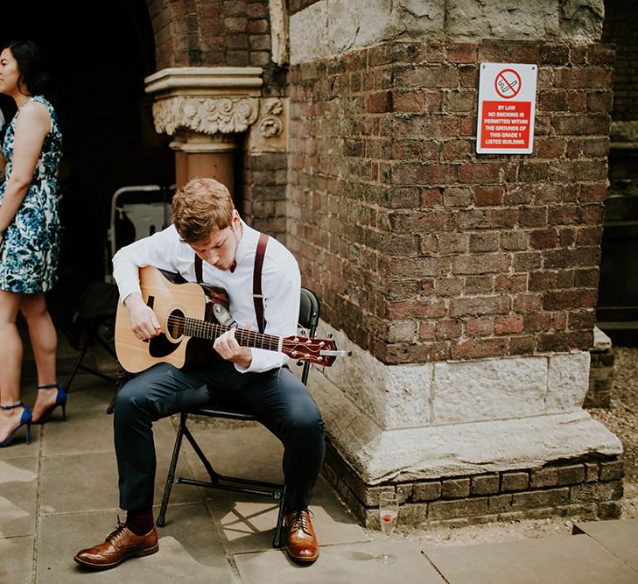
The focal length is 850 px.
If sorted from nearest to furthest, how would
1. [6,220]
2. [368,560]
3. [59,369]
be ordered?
[368,560] < [6,220] < [59,369]

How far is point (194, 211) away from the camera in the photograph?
127 inches

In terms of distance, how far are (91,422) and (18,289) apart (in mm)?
950

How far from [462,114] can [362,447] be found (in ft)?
5.01

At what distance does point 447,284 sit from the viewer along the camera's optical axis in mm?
3717

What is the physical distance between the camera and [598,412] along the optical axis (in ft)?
18.4

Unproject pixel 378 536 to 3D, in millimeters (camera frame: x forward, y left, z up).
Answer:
(3688, -259, -1062)

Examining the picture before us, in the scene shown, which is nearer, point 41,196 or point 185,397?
point 185,397

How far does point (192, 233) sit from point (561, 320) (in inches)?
70.1

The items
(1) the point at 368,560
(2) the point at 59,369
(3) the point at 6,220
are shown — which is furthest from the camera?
(2) the point at 59,369

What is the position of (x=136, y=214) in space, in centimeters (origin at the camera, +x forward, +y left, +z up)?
(689, 148, 63)

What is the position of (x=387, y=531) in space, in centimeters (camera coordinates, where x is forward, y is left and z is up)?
(345, -28, -97)

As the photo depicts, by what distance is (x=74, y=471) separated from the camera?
14.0 ft

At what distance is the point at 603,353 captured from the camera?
5.55 meters

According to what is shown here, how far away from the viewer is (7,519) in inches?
146

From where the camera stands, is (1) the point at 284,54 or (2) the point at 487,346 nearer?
(2) the point at 487,346

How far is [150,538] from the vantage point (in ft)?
11.2

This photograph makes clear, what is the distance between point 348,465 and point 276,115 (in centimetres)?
222

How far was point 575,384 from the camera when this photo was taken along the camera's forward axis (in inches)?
158

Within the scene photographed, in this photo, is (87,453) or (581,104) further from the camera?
(87,453)

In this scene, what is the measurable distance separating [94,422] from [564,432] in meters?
2.68

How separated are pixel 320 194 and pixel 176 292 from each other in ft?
4.19

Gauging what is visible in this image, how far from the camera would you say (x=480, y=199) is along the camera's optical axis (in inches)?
145
